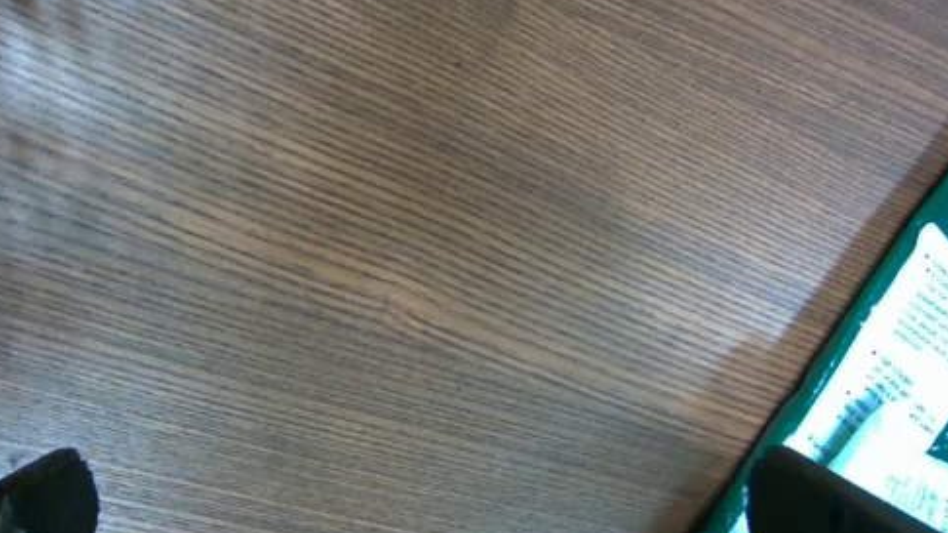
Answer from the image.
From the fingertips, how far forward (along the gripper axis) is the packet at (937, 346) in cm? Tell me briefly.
Still 9.8 cm.

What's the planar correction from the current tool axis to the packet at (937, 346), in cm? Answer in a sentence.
It's 16.5 cm right and 4.1 cm down in the gripper's frame.

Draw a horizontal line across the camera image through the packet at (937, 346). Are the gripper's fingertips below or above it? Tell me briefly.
The gripper's fingertips appear below the packet at (937, 346) in the camera image.

